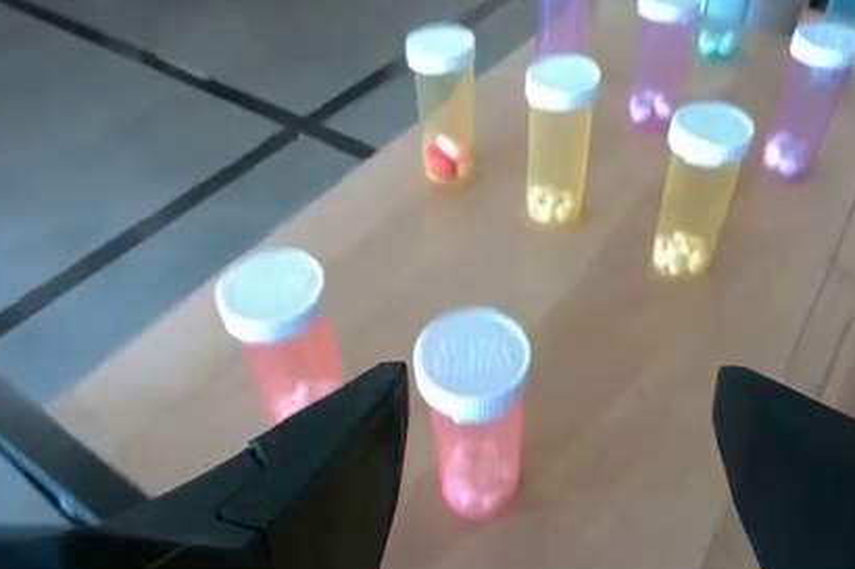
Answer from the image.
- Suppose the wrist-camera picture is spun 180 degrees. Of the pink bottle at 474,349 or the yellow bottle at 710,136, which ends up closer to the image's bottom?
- the yellow bottle
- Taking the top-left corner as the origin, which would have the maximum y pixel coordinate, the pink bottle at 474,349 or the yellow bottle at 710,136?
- the pink bottle
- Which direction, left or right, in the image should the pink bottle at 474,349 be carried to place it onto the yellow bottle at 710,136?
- right
